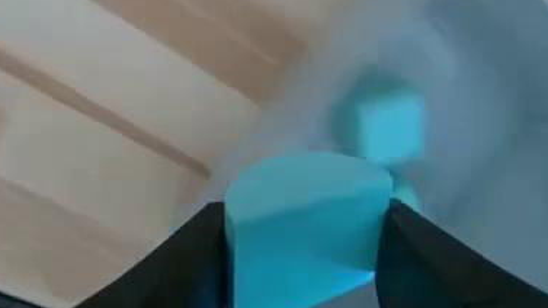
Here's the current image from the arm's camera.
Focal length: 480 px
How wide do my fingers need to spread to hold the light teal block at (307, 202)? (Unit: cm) 3.0
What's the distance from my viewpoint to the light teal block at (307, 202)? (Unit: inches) 3.6
